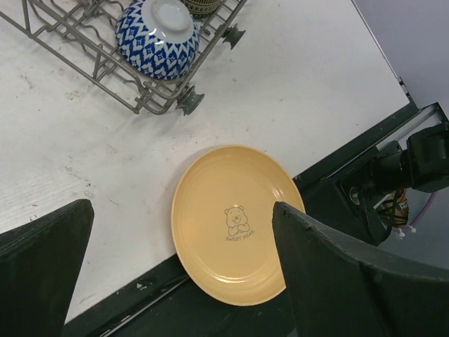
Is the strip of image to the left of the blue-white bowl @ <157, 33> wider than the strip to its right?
no
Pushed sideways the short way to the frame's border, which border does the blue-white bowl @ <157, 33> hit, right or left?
left
